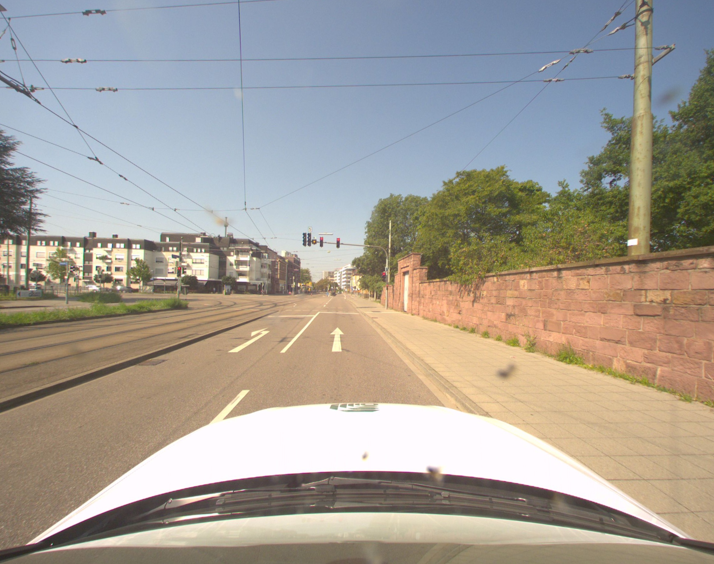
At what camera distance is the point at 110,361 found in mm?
5885

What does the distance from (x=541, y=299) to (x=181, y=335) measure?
1027 centimetres

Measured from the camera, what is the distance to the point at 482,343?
315 inches

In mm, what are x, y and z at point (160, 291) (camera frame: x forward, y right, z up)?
(65433, -44210, -2081)

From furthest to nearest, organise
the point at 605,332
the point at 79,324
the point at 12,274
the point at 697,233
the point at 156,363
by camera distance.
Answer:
the point at 12,274 > the point at 697,233 > the point at 79,324 > the point at 156,363 > the point at 605,332

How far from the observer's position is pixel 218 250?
7926 centimetres

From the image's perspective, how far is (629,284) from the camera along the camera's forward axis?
15.7 feet

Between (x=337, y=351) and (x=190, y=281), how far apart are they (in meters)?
71.6

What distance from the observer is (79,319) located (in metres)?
12.4

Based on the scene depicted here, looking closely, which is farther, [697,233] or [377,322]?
[697,233]

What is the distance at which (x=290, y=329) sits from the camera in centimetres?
1156

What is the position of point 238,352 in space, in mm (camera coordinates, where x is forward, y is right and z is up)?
(7353, -3003, -1763)

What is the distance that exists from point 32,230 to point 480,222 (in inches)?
1748

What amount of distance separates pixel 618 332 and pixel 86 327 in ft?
50.2

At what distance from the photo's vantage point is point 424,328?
10.9 m

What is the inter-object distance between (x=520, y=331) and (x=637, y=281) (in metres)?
3.15

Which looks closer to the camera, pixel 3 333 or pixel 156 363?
pixel 156 363

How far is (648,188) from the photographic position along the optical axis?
6046 millimetres

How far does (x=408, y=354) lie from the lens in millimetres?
6704

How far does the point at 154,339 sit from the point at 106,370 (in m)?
3.13

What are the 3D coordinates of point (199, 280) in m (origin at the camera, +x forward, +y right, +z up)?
(71.61, -38.54, 0.22)

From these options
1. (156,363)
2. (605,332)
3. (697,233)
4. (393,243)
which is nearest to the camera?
(605,332)

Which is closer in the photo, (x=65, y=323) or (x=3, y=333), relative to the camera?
(x=3, y=333)
